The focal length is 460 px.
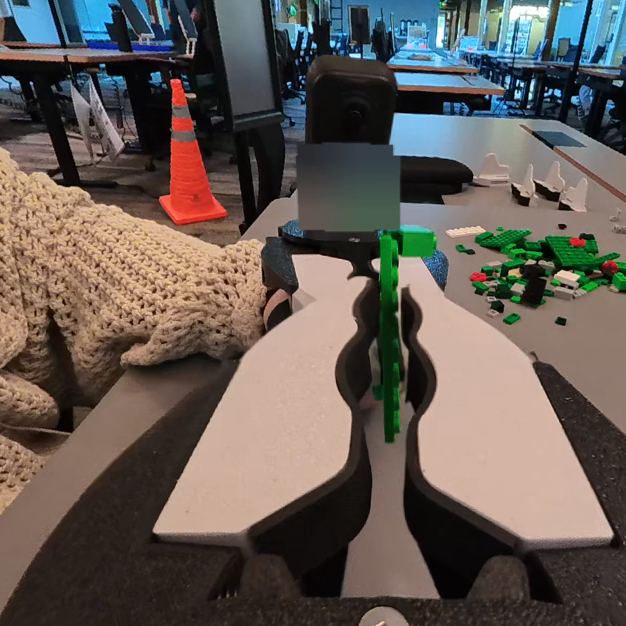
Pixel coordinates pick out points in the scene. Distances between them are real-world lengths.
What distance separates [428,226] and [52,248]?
39.1 cm

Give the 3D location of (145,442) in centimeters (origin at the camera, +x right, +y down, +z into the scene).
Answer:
(-2.6, 2.1, 8.2)

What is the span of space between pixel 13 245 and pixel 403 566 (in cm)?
34.4

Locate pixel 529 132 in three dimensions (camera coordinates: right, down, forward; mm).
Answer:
(688, -569, 1345)

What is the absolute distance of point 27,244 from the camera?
14.80 inches

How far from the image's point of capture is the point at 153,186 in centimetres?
331.4

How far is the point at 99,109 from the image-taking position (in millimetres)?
3080

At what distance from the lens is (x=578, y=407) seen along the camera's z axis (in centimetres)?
7.7

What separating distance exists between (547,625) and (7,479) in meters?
0.359

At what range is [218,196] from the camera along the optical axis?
3.080 metres

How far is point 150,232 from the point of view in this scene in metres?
0.382

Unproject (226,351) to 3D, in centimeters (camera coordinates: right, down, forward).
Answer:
(-5.4, 2.6, 32.8)

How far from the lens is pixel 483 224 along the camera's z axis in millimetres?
564

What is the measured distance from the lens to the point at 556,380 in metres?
0.083

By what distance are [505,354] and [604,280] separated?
1.343 ft

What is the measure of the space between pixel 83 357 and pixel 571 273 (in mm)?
430

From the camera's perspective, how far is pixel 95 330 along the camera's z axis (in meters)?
0.365
